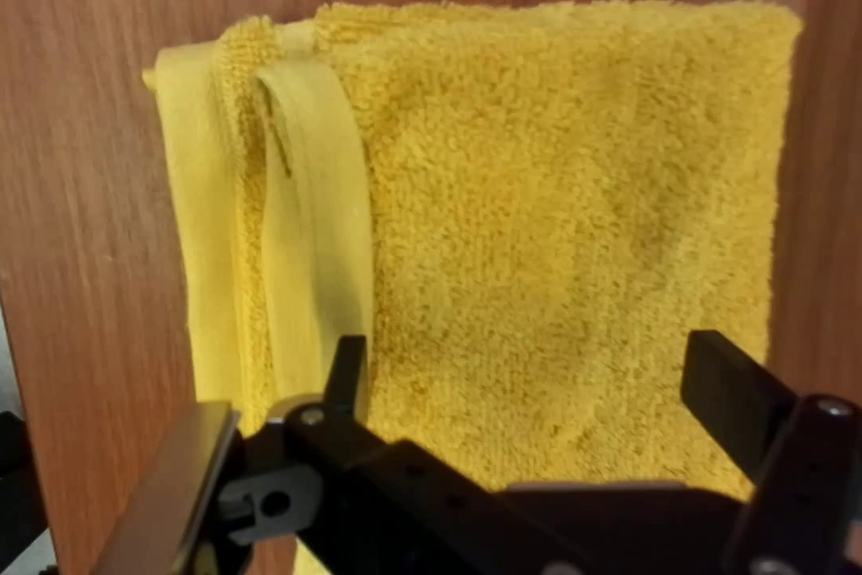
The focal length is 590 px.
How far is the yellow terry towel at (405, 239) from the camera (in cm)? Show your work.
Physical size ~ 18.5 cm
Opposite edges: (181, 235), (770, 248)
Size in the image = sqrt((770 - 181)**2 + (248 - 235)**2) = 589 px
Distance = focal length * physical size / size in the image = 590 * 18.5 / 589 = 18.5 cm
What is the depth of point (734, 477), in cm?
21.3
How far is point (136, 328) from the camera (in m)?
0.196
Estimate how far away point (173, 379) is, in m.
0.202
